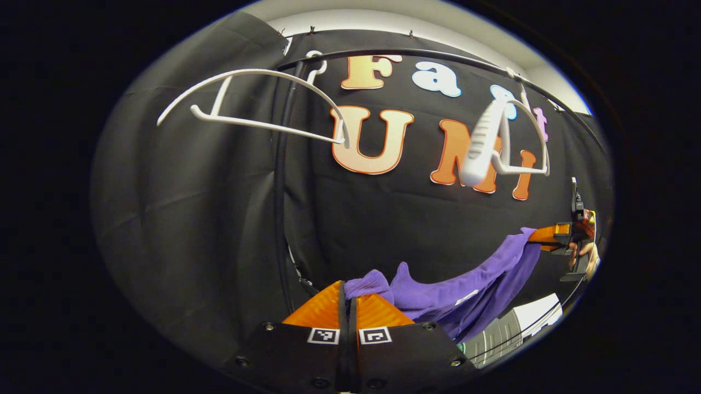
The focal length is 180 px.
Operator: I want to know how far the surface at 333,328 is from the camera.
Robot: 6.8cm.
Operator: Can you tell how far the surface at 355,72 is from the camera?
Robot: 53.3cm.
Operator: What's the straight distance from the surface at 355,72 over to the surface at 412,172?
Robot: 53.1cm.
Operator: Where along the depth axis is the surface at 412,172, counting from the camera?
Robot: 63.3cm.
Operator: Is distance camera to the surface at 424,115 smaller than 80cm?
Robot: Yes.
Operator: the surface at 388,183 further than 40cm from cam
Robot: Yes.
